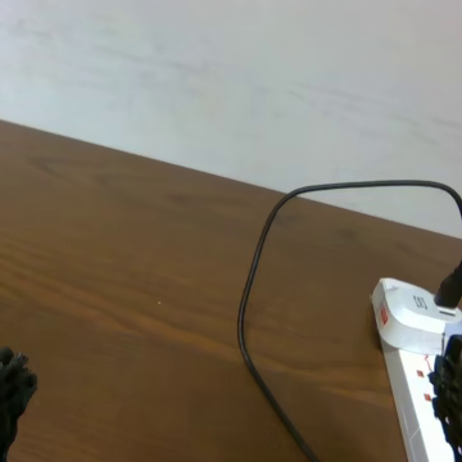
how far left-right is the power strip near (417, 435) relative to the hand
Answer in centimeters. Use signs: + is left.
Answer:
-13.2
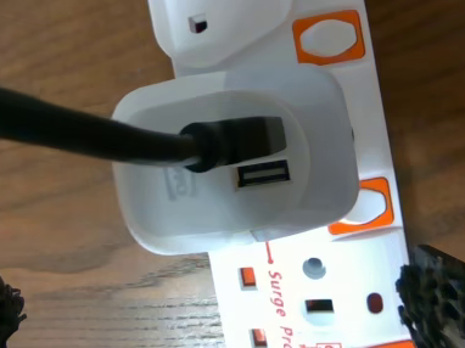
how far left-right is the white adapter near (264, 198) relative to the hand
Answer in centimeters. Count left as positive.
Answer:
-1.8
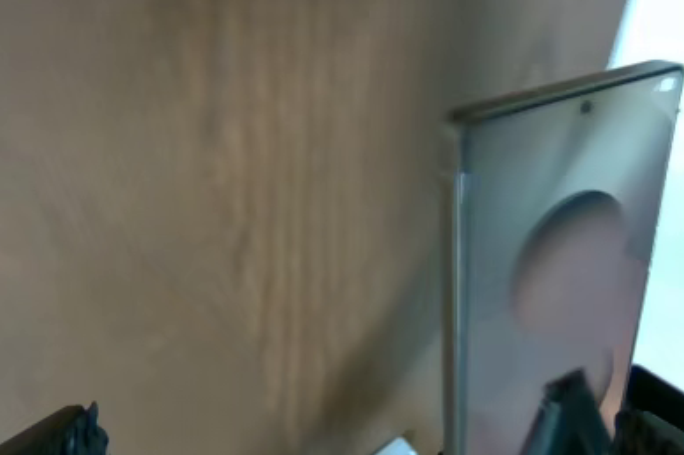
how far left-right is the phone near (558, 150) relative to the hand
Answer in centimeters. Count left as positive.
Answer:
-4.6
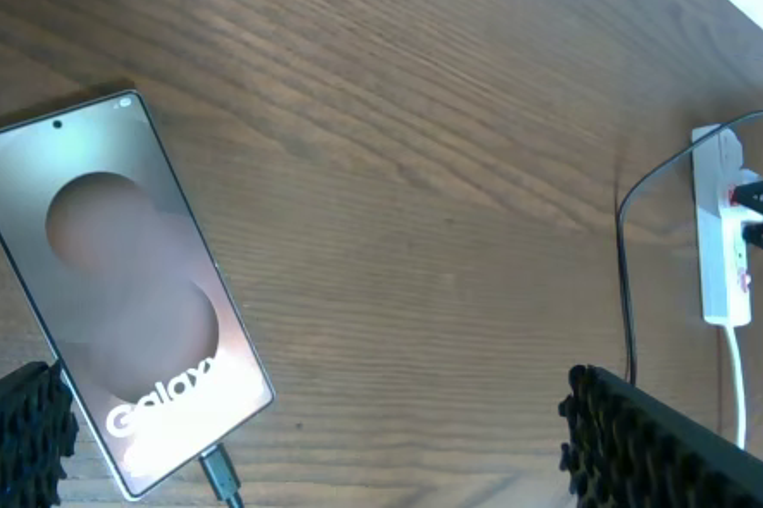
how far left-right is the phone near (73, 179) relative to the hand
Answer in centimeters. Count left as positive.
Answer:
10.9
